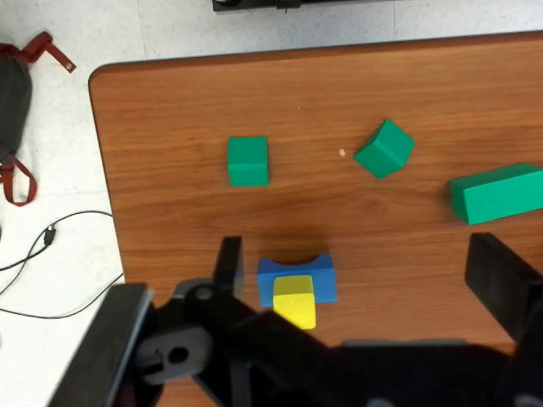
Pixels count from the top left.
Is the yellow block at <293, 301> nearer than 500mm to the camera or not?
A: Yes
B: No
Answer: A
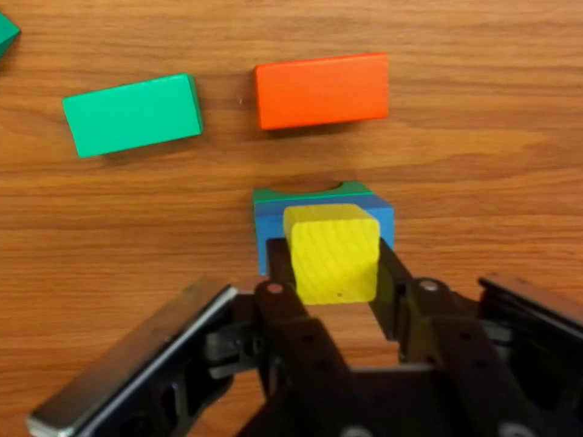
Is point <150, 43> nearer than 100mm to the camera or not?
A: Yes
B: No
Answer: B
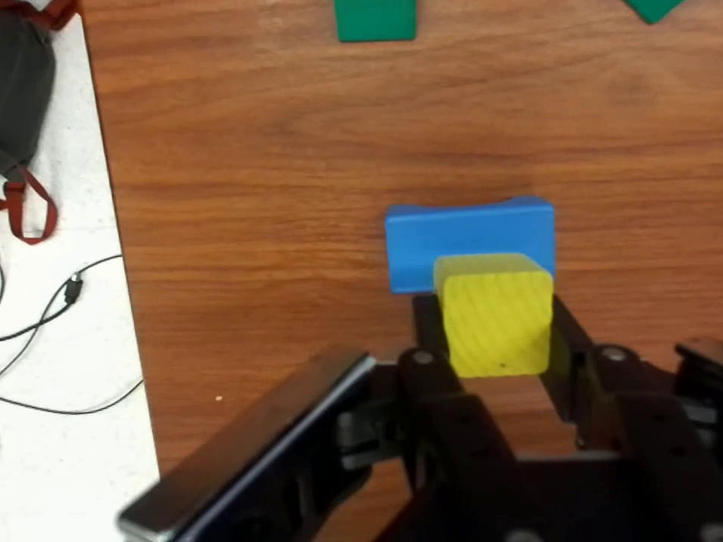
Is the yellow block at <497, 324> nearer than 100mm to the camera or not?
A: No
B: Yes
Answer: A
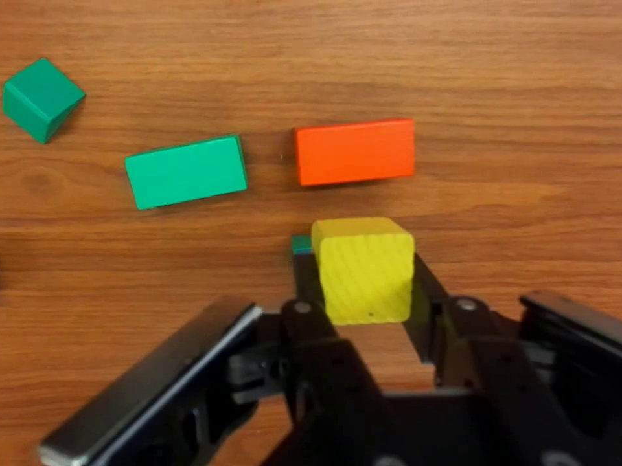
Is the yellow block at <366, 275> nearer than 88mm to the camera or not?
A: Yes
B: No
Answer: B
